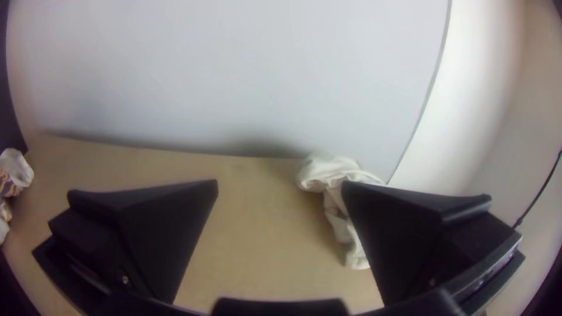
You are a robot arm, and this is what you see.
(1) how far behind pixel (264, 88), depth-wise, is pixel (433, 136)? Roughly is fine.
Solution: 6 inches
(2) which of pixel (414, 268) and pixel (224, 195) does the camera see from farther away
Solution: Pixel (224, 195)
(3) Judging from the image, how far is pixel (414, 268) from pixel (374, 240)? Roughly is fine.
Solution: 1 inch
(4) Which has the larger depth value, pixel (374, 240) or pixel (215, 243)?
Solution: Pixel (215, 243)
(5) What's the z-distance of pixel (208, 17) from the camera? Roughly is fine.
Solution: 16 inches
